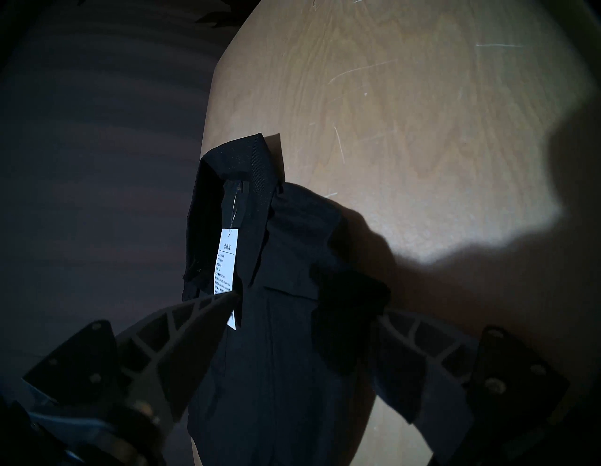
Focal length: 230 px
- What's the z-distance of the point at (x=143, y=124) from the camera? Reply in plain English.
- About 815 millimeters.
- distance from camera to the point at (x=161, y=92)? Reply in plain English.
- The depth is 824 millimeters.
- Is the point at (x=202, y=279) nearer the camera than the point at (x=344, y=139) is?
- no
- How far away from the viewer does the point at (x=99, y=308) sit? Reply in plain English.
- Looks like 841 millimeters.
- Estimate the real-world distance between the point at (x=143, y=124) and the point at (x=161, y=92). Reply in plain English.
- About 152 millimeters.
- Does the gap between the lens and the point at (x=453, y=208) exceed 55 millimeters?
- yes
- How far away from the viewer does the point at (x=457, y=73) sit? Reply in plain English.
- That's 76 millimeters.
